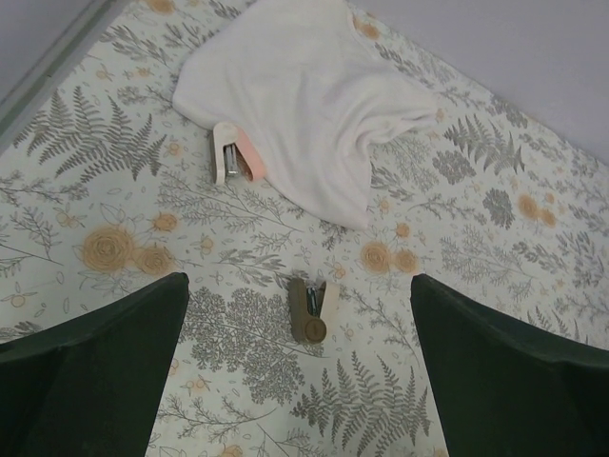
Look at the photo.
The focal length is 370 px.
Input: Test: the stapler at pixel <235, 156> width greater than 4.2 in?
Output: No
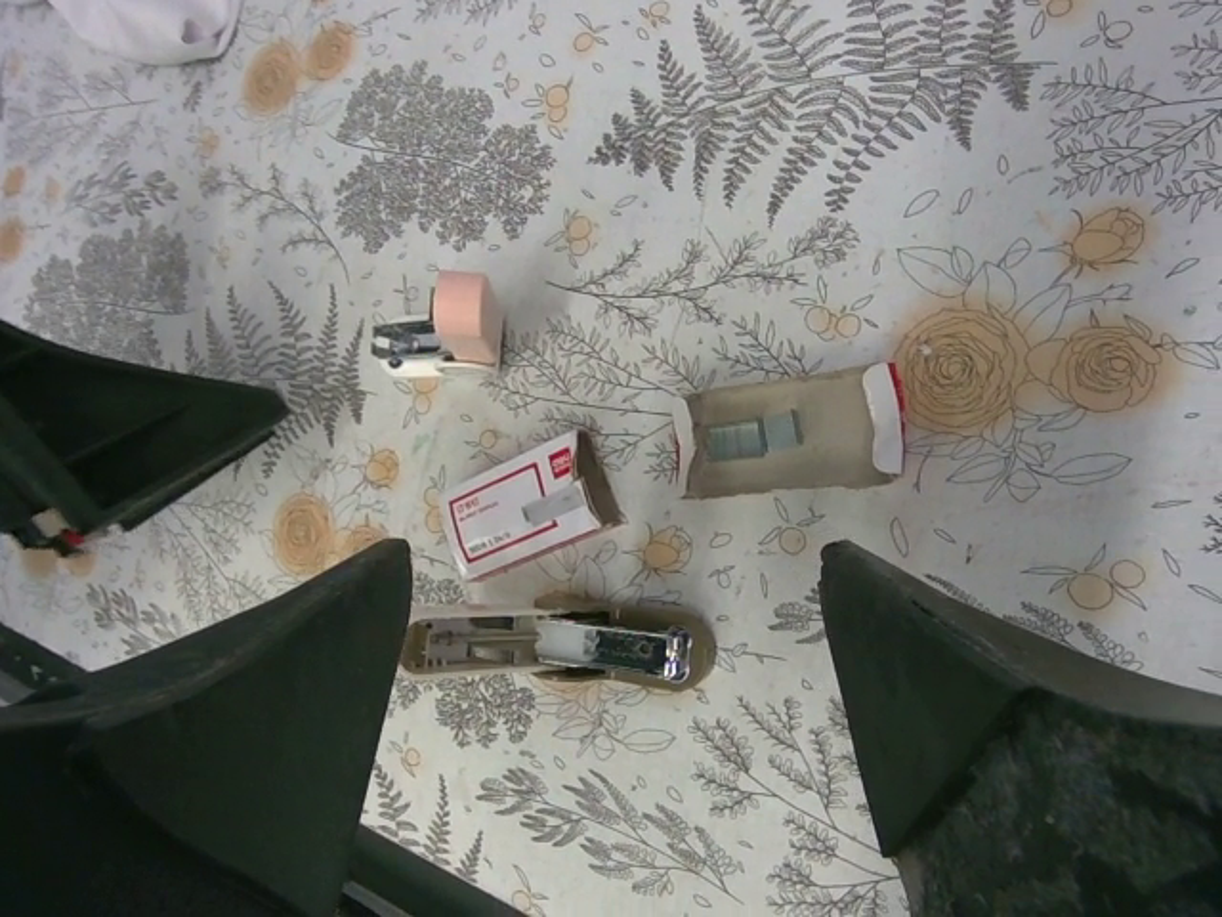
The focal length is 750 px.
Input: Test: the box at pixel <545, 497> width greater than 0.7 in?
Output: Yes
